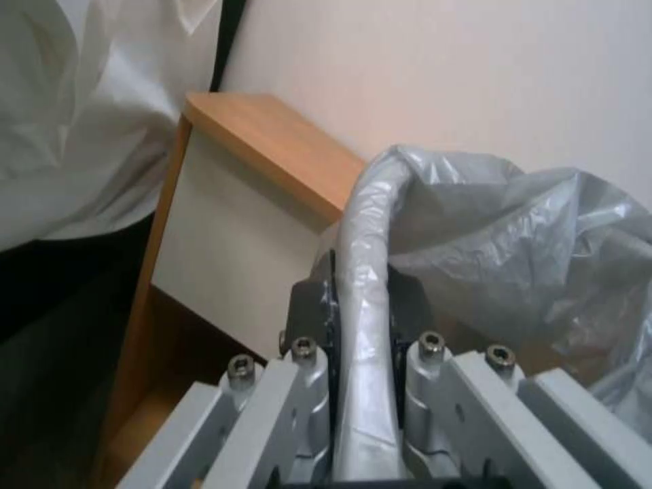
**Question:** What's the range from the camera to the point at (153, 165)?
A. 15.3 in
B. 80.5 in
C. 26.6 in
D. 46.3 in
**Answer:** A

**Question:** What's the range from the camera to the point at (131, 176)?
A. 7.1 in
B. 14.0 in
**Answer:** B

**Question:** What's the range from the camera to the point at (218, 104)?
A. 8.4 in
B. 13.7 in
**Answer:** B

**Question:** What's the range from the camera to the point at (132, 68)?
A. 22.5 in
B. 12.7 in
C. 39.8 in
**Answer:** B

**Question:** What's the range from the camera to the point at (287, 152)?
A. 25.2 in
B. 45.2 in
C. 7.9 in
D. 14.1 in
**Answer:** D

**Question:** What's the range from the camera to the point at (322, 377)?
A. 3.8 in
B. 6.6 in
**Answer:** A

